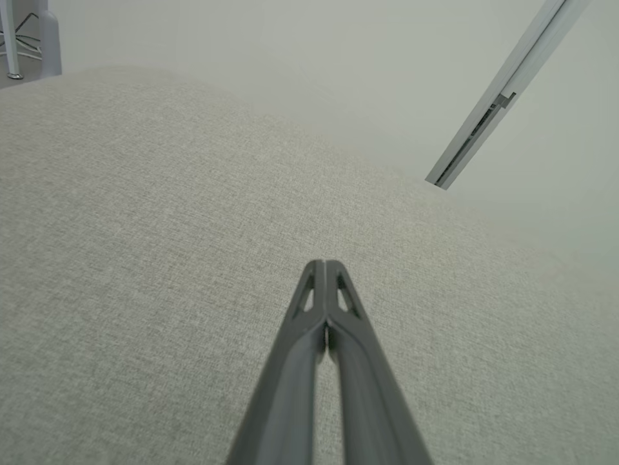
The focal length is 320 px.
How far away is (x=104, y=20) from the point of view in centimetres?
74.8

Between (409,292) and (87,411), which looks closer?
(87,411)

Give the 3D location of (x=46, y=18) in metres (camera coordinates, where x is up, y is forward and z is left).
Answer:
(0.489, 0.743, 0.601)

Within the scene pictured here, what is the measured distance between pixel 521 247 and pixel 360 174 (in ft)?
0.747

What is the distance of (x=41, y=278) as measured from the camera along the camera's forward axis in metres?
0.159

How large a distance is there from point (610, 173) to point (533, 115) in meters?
0.261

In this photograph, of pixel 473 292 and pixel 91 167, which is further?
pixel 473 292

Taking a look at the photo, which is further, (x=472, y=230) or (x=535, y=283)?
(x=472, y=230)

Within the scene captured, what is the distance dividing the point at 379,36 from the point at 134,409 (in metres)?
0.747

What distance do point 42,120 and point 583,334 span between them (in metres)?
0.509

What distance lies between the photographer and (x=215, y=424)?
137mm

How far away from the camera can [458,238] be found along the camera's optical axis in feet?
1.077

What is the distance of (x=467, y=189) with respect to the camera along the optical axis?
0.813 metres

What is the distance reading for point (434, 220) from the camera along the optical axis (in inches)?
13.53

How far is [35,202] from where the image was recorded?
0.191 m

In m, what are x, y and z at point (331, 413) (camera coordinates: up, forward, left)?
(-0.091, 0.153, -0.011)

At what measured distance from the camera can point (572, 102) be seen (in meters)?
0.647

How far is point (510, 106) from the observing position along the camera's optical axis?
2.225 feet

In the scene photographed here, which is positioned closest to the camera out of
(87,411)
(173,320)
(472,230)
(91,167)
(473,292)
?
(87,411)

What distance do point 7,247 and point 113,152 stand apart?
0.351 feet

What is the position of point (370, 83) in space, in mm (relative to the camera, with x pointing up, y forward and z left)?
(333, 714, -137)

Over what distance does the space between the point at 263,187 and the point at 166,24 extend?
0.683 m

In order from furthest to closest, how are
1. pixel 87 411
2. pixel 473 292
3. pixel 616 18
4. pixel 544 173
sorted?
pixel 544 173
pixel 616 18
pixel 473 292
pixel 87 411
